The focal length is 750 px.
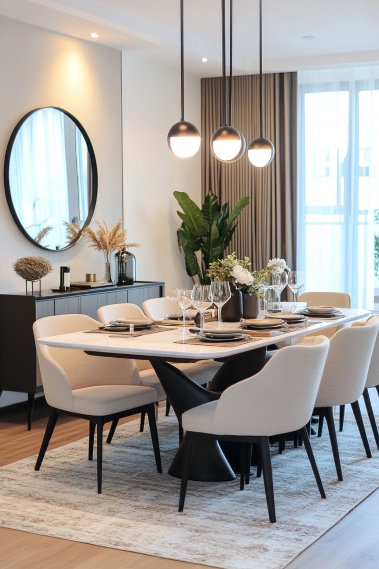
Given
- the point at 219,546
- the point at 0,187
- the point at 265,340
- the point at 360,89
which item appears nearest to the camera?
the point at 219,546

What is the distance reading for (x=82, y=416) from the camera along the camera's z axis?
3623 mm

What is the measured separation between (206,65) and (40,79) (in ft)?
7.18

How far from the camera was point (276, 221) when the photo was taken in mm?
7570

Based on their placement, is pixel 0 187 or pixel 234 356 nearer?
pixel 234 356

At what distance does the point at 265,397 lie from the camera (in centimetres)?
313

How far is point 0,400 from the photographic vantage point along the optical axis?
17.0ft

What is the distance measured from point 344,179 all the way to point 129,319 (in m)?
4.03

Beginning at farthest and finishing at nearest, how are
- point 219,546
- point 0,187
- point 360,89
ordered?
point 360,89 > point 0,187 > point 219,546

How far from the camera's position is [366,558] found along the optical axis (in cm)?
283

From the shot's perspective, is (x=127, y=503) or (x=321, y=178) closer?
(x=127, y=503)

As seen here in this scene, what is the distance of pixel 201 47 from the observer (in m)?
6.72

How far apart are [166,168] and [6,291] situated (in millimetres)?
2563

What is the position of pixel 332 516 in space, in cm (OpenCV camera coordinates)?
(62, 100, 324)

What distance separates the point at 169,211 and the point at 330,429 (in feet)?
13.0

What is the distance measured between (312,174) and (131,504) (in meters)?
4.84

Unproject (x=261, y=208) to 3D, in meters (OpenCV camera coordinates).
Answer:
(0.74, -0.77, 7.62)

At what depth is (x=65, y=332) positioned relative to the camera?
4.11 m

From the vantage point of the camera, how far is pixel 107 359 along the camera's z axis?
13.6 feet

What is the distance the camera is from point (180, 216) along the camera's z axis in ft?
23.4

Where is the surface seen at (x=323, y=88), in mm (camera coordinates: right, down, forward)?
(1322, -1926, 7391)

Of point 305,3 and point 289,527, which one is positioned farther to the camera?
point 305,3

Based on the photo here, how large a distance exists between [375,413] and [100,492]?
7.90 feet
